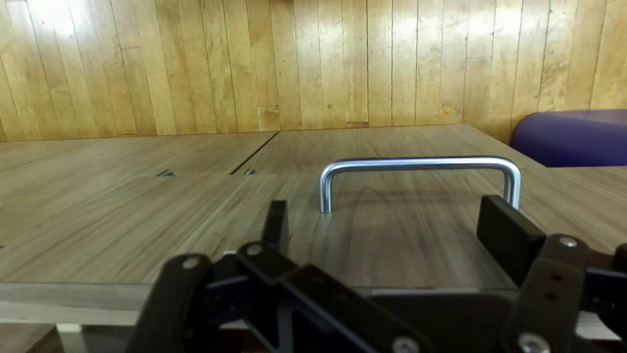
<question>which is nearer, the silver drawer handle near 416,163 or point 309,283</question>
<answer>point 309,283</answer>
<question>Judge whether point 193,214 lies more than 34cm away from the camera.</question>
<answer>no</answer>
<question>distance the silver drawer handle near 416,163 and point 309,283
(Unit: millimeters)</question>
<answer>121mm</answer>
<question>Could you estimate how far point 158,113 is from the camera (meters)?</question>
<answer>0.969m</answer>
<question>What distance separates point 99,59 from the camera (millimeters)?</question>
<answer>945mm</answer>
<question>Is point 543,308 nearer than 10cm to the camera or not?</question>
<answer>yes</answer>
